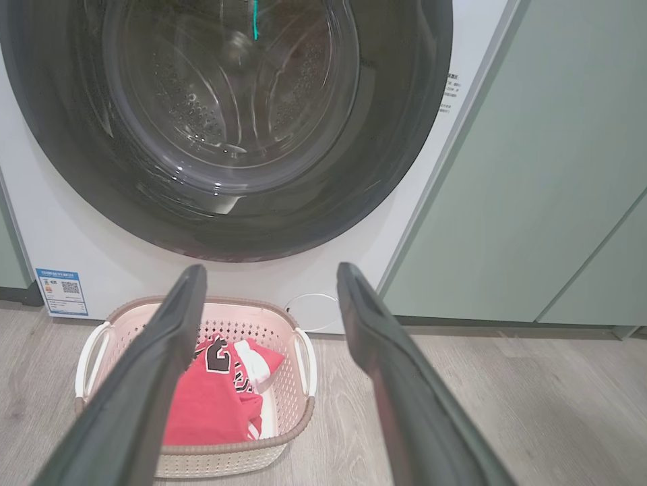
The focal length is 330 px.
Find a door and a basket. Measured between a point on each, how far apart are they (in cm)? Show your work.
Door: pixel (389, 168), depth ~ 43.7 cm
Basket: pixel (309, 398), depth ~ 43.9 cm
Difference in the image plane ~ 32.5 cm
Depth difference = 43.9 - 43.7 = 0.2 cm
Total distance = sqrt(difference in the image plane**2 + depth difference**2) = sqrt(32.5**2 + 0.2**2) = 32.5 cm
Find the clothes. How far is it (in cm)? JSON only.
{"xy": [207, 406], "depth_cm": 44.1}
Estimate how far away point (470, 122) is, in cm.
46.3
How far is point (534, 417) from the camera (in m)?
0.669
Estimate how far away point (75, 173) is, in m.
0.415
